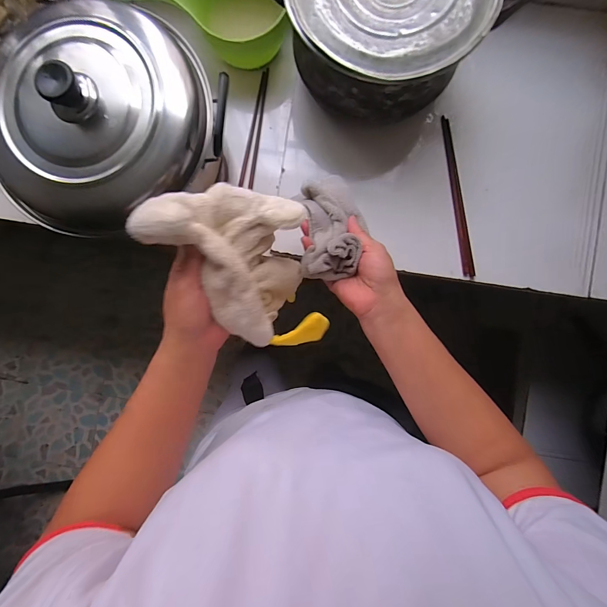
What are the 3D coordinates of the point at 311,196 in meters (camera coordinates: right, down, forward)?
(0.009, -0.126, 0.390)

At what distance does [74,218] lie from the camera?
1.465 feet

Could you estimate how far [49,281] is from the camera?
4.890 ft

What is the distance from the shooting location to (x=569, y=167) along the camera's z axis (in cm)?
54.6

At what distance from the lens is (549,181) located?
580 millimetres

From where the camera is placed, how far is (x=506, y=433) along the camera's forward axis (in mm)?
321

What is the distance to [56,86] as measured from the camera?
13.27 inches

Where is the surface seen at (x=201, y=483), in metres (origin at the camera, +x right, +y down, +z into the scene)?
(-0.066, 0.118, 0.215)

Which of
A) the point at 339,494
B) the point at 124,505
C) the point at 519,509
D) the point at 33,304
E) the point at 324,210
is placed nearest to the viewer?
the point at 339,494

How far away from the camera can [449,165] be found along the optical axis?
0.514 meters

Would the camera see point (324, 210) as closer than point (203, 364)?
No

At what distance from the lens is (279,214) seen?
30.5 cm

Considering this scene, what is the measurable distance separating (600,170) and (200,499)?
0.680m

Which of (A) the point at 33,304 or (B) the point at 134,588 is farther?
(A) the point at 33,304

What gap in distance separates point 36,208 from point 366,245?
419 mm

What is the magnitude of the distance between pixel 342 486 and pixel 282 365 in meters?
1.113

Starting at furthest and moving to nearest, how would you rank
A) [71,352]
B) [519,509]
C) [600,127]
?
1. [71,352]
2. [600,127]
3. [519,509]

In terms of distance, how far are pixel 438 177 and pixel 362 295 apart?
306 millimetres

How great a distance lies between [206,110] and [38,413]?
1.502 meters

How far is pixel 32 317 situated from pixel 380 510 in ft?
5.801

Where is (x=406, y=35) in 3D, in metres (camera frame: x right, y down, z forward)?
(0.117, -0.303, 0.379)

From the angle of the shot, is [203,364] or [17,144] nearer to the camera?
[203,364]

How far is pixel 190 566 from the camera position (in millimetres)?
167
